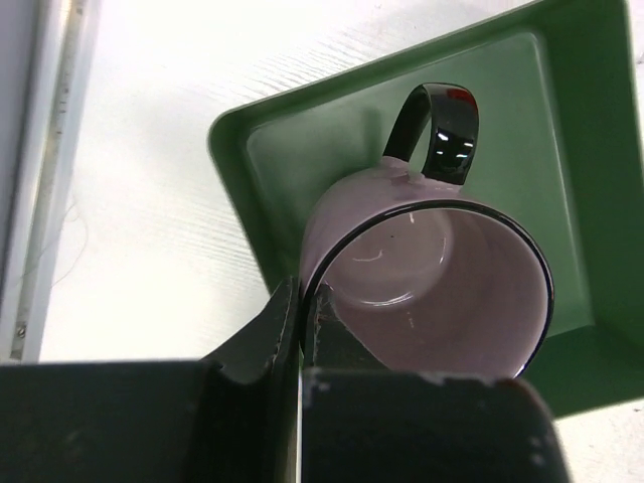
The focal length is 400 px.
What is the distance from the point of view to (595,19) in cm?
17.5

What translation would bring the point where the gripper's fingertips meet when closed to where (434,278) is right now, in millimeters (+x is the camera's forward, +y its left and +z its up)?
(37, -59, 2)

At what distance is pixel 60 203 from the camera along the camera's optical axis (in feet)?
0.79

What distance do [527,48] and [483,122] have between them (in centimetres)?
4.4

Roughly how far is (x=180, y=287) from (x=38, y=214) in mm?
99

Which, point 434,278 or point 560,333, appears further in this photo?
point 560,333

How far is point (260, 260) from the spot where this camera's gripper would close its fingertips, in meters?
0.05

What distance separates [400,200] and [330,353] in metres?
0.06

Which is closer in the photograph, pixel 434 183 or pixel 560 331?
pixel 434 183

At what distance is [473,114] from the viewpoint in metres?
0.13

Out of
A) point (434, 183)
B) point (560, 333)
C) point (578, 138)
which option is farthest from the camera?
point (560, 333)

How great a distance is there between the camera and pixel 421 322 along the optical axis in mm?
180

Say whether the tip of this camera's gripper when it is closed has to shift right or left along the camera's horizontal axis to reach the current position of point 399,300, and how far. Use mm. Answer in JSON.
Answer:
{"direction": "right", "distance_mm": 44}

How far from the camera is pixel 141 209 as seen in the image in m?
0.24

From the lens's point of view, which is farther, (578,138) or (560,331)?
(560,331)

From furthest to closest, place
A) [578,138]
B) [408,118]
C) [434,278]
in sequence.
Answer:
[578,138], [434,278], [408,118]

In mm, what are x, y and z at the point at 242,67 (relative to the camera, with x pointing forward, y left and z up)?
(218, 43, 99)

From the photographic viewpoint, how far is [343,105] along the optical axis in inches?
8.74

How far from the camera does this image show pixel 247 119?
21.0 centimetres

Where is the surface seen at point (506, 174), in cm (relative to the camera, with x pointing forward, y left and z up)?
(23.3, -11.1, 4.2)

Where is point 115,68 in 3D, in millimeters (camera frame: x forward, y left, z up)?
(218, 114, 99)

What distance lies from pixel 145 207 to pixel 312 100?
11.9cm

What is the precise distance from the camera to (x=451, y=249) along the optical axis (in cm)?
17.9

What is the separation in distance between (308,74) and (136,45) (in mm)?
96

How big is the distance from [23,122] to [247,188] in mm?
152

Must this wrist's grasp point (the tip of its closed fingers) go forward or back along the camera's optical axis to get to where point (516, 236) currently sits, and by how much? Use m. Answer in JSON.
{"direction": "back", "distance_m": 0.019}

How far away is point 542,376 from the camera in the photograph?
231 millimetres
